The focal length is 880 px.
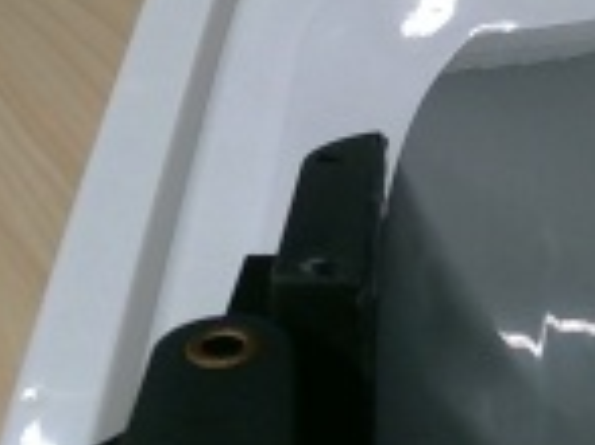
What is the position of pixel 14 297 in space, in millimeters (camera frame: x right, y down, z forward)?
(-96, 25, 315)

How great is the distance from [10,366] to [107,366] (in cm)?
19.3

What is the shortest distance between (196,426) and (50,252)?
269 mm

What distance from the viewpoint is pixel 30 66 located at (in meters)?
0.37

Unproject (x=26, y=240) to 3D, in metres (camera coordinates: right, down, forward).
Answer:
(-0.095, 0.006, 0.327)

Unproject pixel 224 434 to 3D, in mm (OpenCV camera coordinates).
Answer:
(-5, 14, 62)

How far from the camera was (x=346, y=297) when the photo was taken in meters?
0.07

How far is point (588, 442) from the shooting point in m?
0.07

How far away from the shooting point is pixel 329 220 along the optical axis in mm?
82

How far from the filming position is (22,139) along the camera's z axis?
0.35 m

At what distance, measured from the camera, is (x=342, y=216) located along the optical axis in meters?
0.08

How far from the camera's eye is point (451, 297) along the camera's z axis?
0.256 feet

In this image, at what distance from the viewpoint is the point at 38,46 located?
0.38 meters

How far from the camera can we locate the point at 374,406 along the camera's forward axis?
0.08 metres
